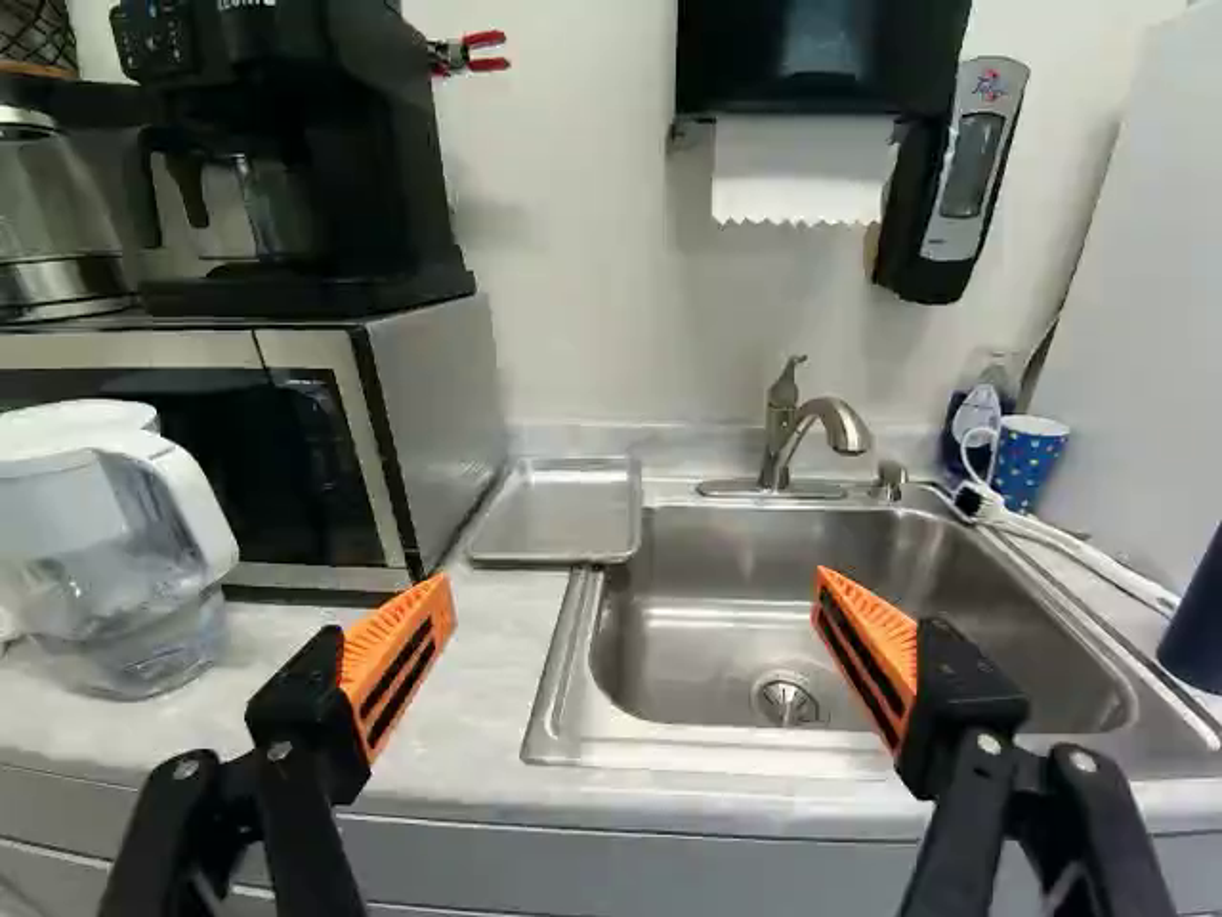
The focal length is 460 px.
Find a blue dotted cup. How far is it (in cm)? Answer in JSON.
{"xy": [1028, 440], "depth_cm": 65.8}
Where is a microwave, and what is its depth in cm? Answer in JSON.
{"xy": [346, 438], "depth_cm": 44.3}
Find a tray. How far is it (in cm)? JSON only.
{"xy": [562, 511], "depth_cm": 76.7}
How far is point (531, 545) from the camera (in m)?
0.66
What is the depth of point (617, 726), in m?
0.41
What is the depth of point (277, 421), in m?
0.44
